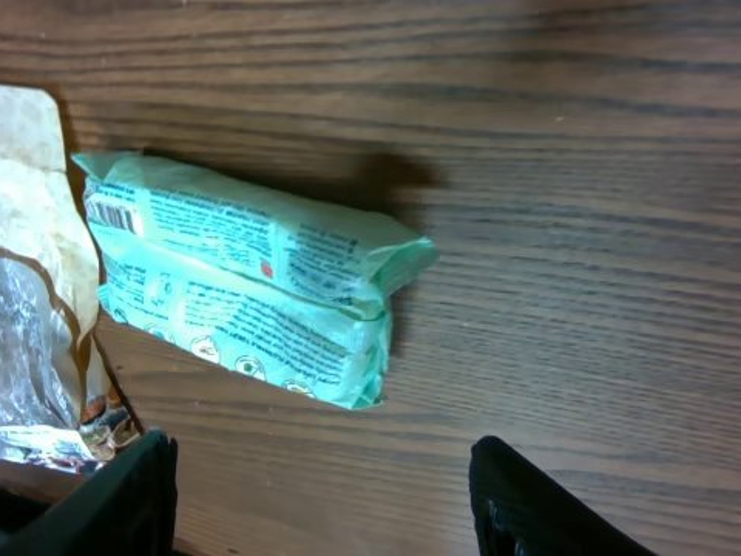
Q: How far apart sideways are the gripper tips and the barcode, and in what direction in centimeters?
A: Roughly 7 cm to the left.
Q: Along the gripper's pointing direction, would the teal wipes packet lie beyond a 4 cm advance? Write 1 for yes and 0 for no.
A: 1
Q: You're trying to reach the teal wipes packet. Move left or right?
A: Hmm, left.
